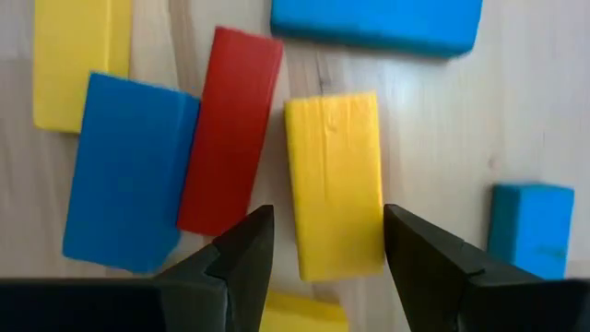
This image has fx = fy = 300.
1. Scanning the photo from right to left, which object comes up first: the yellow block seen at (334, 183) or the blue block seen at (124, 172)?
the yellow block
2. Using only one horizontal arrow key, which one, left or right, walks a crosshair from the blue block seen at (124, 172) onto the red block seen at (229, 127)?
right
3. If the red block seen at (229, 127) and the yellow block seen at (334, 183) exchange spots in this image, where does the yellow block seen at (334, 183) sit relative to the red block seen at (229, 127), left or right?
left
